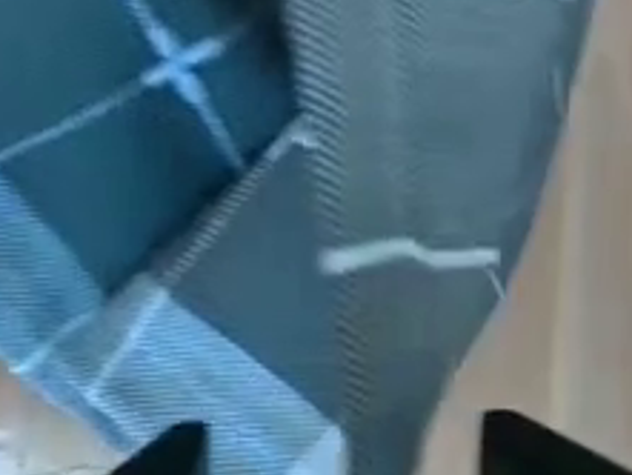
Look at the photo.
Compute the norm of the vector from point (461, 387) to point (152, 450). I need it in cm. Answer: Looks like 14.4 cm.
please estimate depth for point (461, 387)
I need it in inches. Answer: I'd say 8.7 in.
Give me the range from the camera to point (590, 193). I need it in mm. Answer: About 241 mm.
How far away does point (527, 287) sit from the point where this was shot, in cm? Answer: Estimated at 23.1 cm.
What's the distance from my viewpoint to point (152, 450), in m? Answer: I'd estimate 0.088 m.
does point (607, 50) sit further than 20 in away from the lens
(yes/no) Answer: no
